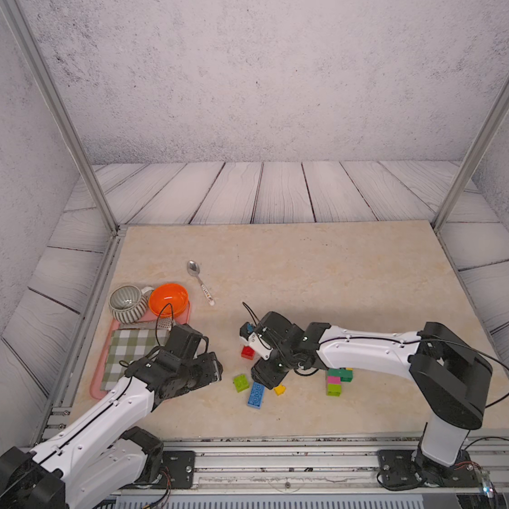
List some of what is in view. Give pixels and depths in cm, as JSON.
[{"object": "lime lego brick", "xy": [241, 382], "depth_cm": 85.9}, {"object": "aluminium base rail", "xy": [288, 460], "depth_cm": 76.9}, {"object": "metal spoon", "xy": [193, 266], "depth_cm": 109.5}, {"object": "grey ribbed cup", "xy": [128, 304], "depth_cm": 101.8}]
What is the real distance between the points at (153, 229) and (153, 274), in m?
0.203
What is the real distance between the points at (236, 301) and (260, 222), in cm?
36.2
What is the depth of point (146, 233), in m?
1.235
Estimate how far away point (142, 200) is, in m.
1.193
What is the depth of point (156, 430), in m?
0.803
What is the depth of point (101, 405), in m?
0.519
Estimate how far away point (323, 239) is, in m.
1.199
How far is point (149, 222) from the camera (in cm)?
127.3
